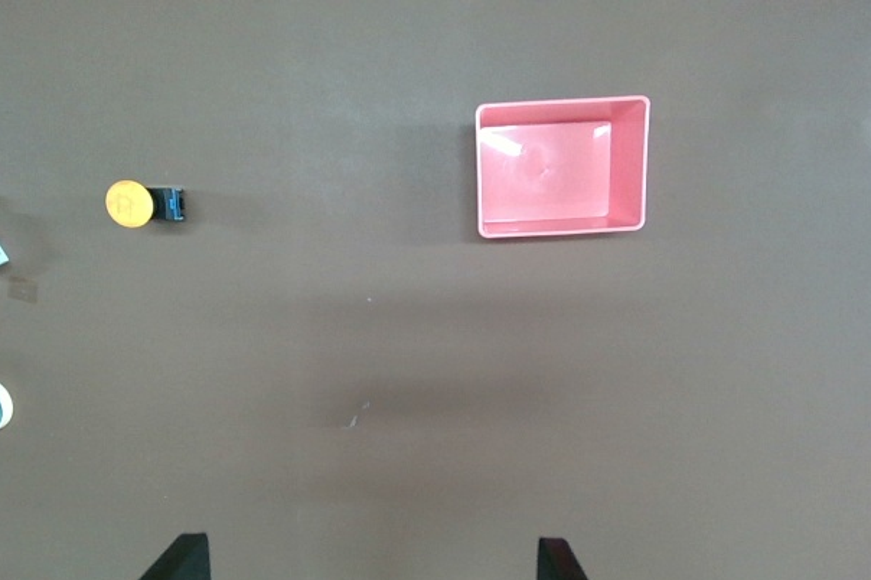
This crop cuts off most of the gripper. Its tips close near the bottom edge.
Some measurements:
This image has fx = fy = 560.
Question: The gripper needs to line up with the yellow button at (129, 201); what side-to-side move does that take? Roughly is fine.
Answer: left: 23 centimetres

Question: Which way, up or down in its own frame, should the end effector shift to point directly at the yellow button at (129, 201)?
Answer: up

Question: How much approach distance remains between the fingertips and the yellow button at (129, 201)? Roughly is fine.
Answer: 33 centimetres

